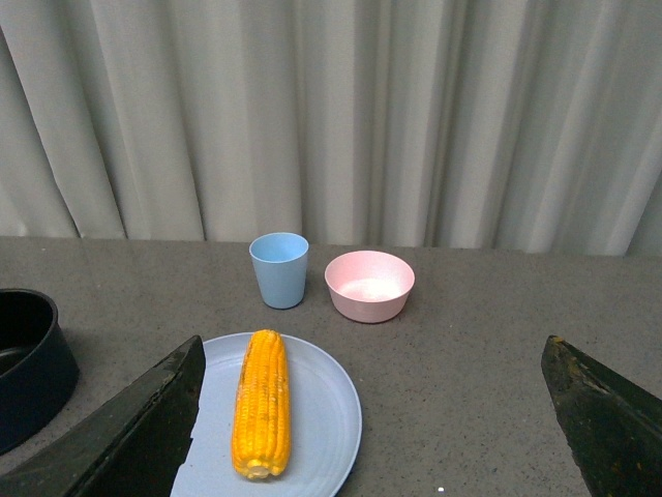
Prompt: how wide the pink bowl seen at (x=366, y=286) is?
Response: 114 millimeters

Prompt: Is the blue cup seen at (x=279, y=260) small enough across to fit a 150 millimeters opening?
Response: Yes

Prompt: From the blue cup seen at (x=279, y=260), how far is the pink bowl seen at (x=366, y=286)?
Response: 131 millimeters

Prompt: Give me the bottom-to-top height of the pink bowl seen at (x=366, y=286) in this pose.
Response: 44 millimeters

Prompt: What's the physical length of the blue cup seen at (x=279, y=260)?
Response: 105 millimeters

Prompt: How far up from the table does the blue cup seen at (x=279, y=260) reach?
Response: 81 millimeters

